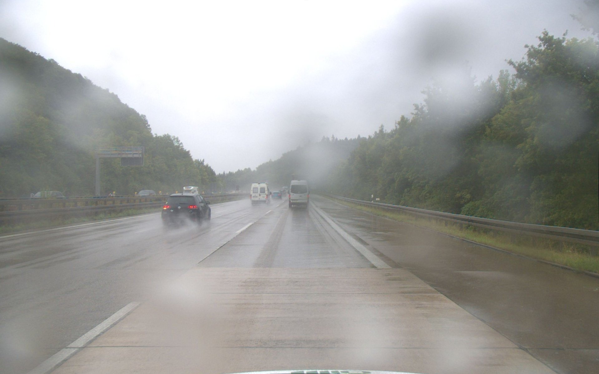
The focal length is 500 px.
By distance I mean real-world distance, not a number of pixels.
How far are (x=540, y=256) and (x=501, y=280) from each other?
334 centimetres

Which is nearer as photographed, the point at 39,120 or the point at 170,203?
the point at 170,203

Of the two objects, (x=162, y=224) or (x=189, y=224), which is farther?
(x=162, y=224)

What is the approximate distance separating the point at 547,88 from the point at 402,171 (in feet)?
106

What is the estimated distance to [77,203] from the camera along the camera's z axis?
85.5 feet

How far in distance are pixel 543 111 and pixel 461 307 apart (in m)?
12.3

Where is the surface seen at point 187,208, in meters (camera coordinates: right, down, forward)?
(-4.91, 0.97, 21.16)

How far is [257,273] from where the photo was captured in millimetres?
9261

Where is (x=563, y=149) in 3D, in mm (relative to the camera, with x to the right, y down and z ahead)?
(9442, -1191, 18321)

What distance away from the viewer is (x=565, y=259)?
35.1 ft

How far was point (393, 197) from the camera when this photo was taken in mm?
49315

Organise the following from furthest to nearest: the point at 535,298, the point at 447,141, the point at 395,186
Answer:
the point at 395,186, the point at 447,141, the point at 535,298

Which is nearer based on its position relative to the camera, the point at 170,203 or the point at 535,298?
the point at 535,298

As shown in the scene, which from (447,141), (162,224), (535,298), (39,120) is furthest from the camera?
(39,120)

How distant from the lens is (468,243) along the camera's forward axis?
54.3 feet

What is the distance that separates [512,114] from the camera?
80.7 ft

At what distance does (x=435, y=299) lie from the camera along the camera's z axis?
7.01 meters

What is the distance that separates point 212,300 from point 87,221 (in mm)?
20656

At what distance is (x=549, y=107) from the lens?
57.9 feet

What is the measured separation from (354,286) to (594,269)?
16.1ft

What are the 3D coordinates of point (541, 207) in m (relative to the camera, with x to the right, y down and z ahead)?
(9.34, 0.88, 19.88)

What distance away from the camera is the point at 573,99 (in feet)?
52.6

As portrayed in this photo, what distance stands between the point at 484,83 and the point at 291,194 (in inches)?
858
